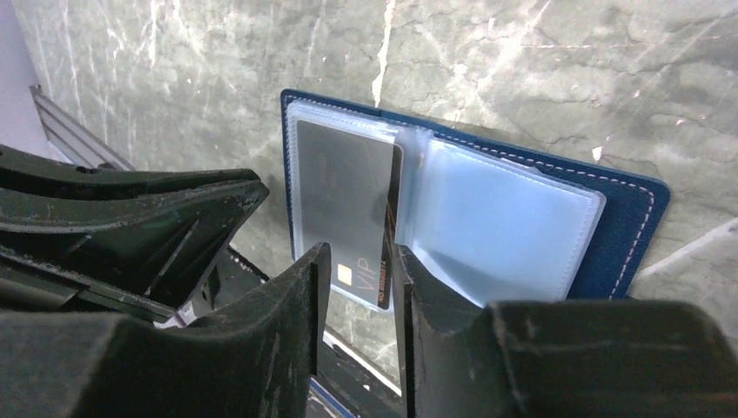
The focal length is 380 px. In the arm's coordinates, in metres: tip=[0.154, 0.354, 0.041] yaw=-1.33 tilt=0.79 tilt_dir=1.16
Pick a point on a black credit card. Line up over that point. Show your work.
Black credit card: pixel (349, 163)
Spot straight below the gripper: (390, 236)
Error right in the picture ≈ -0.020 m
Error up in the picture ≈ 0.030 m
Picture right, in the arm's axes = (cos(yaw), sin(yaw)) = (cos(-1.33), sin(-1.33)) = (0.238, -0.971)
Picture up, in the arm's axes = (-sin(yaw), cos(yaw)) = (0.971, 0.238)
Move = error right × picture right + error up × picture up = -0.020 × (0.238, -0.971) + 0.030 × (0.971, 0.238) = (0.024, 0.027) m
Target = tip + move = (0.154, 0.354) + (0.024, 0.027) = (0.178, 0.381) m
Length of the move = √(0.024² + 0.027²) = 0.036 m
Lined up before the move (within 0.02 m)? 0.036 ≥ 0.02, so no
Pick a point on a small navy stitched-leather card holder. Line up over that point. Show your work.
Small navy stitched-leather card holder: pixel (634, 193)
Spot straight below the gripper: (390, 236)
Error right in the picture ≈ 0.080 m
Error up in the picture ≈ 0.036 m
Picture right, in the arm's axes = (cos(yaw), sin(yaw)) = (cos(-1.33), sin(-1.33)) = (0.238, -0.971)
Picture up, in the arm's axes = (-sin(yaw), cos(yaw)) = (0.971, 0.238)
Move = error right × picture right + error up × picture up = 0.080 × (0.238, -0.971) + 0.036 × (0.971, 0.238) = (0.054, -0.069) m
Target = tip + move = (0.154, 0.354) + (0.054, -0.069) = (0.208, 0.285) m
Length of the move = √(0.054² + (-0.069)²) = 0.088 m
Lined up before the move (within 0.02 m)? 0.088 ≥ 0.02, so no
